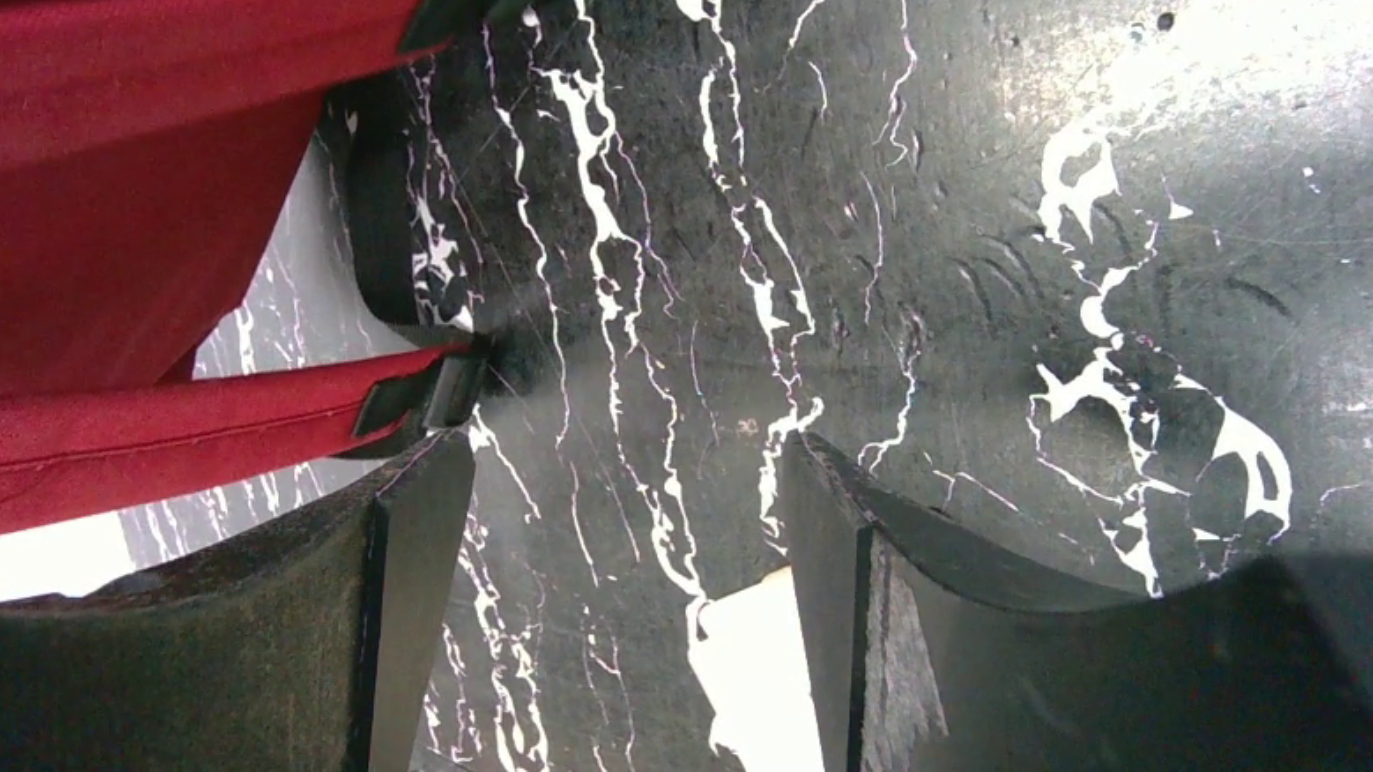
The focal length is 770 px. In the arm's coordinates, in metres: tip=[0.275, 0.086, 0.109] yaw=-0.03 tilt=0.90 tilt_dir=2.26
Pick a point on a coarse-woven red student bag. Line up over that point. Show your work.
Coarse-woven red student bag: at (134, 50)
Where the gripper would land: (847, 355)
Gap right in the picture: about -0.096 m
Gap up in the picture: about 0.077 m
Picture right, in the arm's axes = (cos(yaw), sin(yaw)) = (cos(-0.03), sin(-0.03)) = (1.000, -0.030)
Picture up, in the arm's axes = (-sin(yaw), cos(yaw)) = (0.030, 1.000)
Move = gap right * picture right + gap up * picture up = -0.096 * (1.000, -0.030) + 0.077 * (0.030, 1.000) = (-0.094, 0.080) m
Goal = tip + move = (0.275, 0.086) + (-0.094, 0.080) = (0.181, 0.166) m
Length of the move = sqrt((-0.094)^2 + 0.080^2) = 0.123 m
Lined up already (within 0.02 m)? 0.123 >= 0.02, so no
